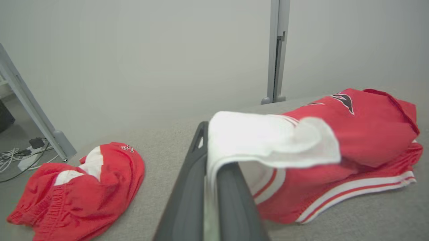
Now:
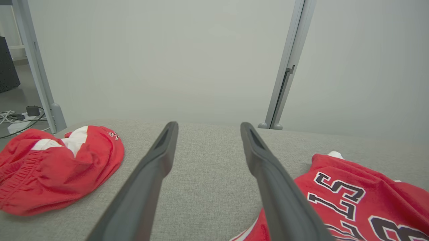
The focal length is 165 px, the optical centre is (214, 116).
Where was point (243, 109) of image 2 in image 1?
[243, 89]
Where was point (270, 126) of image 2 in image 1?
[273, 99]
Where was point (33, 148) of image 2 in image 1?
[55, 184]
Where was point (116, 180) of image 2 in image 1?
[145, 191]
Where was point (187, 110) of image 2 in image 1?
[188, 104]
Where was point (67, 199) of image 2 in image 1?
[106, 223]
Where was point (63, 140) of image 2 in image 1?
[81, 167]
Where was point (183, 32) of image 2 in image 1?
[163, 25]
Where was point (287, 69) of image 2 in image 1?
[278, 37]
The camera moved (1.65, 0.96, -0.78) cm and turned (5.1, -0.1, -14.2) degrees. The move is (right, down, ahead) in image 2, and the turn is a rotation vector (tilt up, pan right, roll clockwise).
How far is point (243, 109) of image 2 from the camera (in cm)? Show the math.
Match in image 1: (243, 89)
Lens distortion: small
Corrected for the turn = (243, 89) rotated by (-5.1, 0.1, 14.2) degrees = (247, 112)
Disparity in x = 247 - 243 = 4 px, too small to triangulate
Estimated depth: about 72.1 cm
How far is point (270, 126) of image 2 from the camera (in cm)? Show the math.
Match in image 1: (273, 99)
Lens distortion: small
Corrected for the turn = (273, 99) rotated by (-5.1, 0.1, 14.2) degrees = (274, 129)
Disparity in x = 274 - 270 = 4 px, too small to triangulate
Estimated depth: about 76.5 cm
